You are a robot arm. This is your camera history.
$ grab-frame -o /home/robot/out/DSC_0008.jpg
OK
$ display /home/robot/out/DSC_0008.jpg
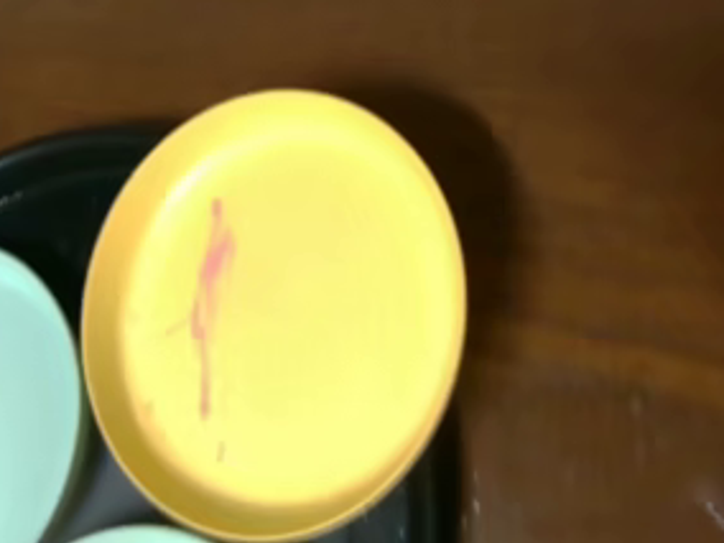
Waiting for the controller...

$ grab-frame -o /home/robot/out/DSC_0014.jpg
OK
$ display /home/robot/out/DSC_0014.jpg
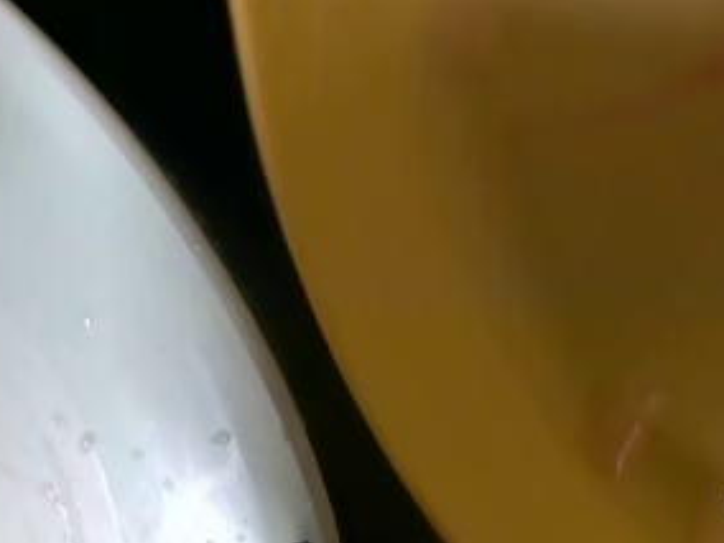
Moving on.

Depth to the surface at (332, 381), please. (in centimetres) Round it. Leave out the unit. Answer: 10
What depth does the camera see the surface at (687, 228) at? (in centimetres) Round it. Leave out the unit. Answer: 8
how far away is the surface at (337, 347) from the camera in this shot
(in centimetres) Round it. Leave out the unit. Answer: 9
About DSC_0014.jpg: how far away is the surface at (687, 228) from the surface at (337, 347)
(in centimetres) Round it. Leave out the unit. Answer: 4
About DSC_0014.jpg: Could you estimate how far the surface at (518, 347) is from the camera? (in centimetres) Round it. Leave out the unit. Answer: 9
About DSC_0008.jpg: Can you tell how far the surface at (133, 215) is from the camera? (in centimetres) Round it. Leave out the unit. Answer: 38
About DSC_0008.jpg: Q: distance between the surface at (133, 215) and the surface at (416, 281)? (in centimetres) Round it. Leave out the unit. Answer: 14
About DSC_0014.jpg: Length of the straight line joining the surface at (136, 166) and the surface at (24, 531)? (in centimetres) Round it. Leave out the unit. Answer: 5
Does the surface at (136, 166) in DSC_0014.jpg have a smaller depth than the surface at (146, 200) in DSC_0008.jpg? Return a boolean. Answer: true
